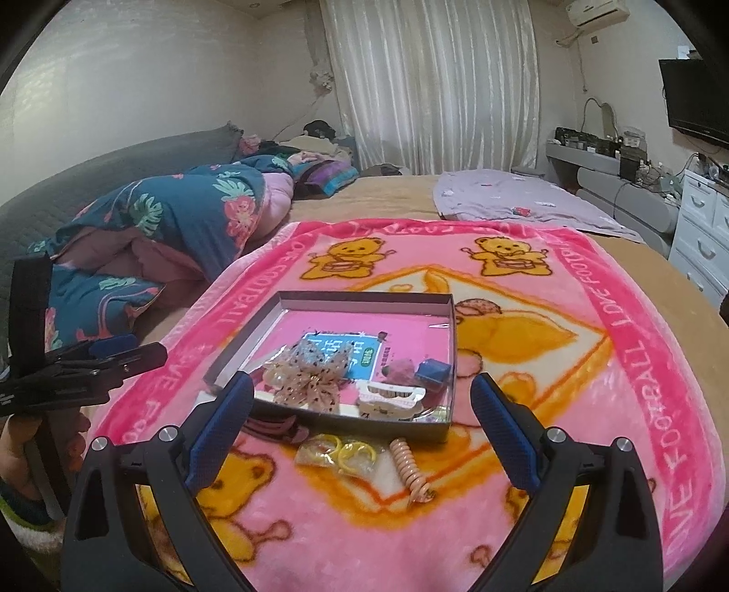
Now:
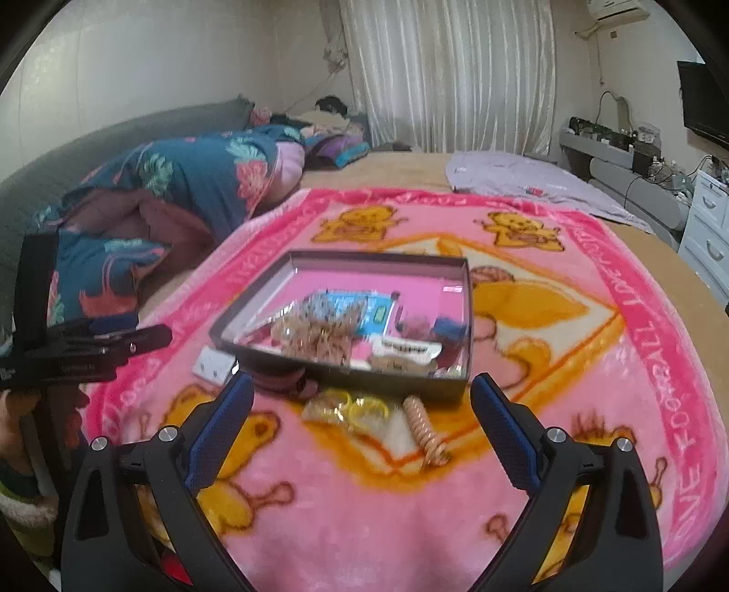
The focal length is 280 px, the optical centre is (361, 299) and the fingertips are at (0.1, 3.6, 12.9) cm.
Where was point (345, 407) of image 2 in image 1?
[335, 450]
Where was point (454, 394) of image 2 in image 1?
[439, 435]
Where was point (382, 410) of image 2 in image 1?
[369, 453]
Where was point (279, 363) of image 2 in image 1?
[272, 409]
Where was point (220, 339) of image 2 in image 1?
[215, 384]
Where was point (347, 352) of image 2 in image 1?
[335, 398]
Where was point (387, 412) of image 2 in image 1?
[374, 455]
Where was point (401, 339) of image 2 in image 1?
[387, 384]
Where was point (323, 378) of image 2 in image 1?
[314, 424]
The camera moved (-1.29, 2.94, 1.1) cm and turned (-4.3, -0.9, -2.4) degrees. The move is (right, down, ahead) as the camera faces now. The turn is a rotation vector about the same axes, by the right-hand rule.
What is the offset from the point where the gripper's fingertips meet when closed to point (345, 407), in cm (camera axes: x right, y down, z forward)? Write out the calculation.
Match in image 1: (335, 450)
Lens distortion: too large to triangulate
Estimated depth ~ 24.5 cm
Right of the camera ~ -1.4 cm
Down from the camera ~ 10.0 cm
From the fingertips = (right, down, depth) - fingertips = (-1.4, 10.0, 24.5) - (0.1, 3.6, 12.9) = (-1.5, 6.4, 11.6) cm
Between the fingers? no
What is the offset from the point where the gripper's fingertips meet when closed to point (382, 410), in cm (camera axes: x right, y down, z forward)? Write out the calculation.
Match in image 1: (369, 453)
Lens distortion: too large to triangulate
Estimated depth ~ 24.1 cm
Right of the camera ~ 1.9 cm
Down from the camera ~ 10.1 cm
From the fingertips = (right, down, depth) - fingertips = (1.9, 10.1, 24.1) - (0.1, 3.6, 12.9) = (1.8, 6.5, 11.2) cm
Between the fingers? no
